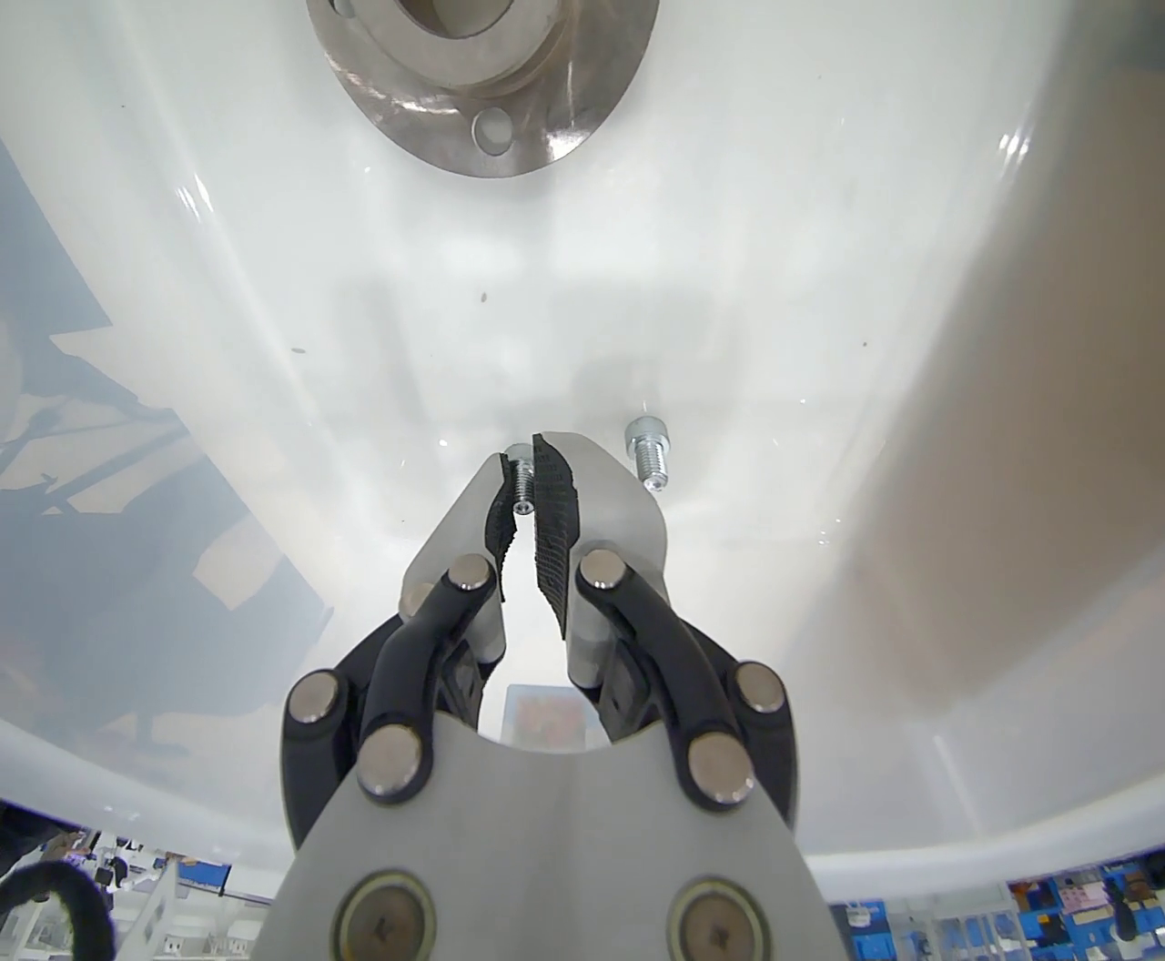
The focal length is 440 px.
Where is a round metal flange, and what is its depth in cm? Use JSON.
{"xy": [584, 98], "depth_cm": 7.2}
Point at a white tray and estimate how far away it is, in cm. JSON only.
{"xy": [772, 271], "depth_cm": 9.5}
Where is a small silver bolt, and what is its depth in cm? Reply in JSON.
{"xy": [517, 453], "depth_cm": 13.5}
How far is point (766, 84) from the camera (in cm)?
7.3
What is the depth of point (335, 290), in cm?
10.6
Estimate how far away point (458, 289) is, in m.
0.104
